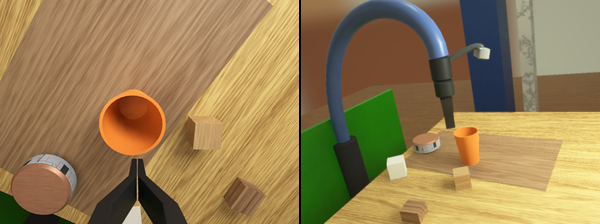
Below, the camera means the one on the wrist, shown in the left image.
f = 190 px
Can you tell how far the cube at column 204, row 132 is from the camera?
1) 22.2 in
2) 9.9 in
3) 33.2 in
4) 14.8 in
2
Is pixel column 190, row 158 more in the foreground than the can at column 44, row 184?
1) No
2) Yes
1
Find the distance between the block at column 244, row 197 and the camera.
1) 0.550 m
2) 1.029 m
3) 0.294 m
3
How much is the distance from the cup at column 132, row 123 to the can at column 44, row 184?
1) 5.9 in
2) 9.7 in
1
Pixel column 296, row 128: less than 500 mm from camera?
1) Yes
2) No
1
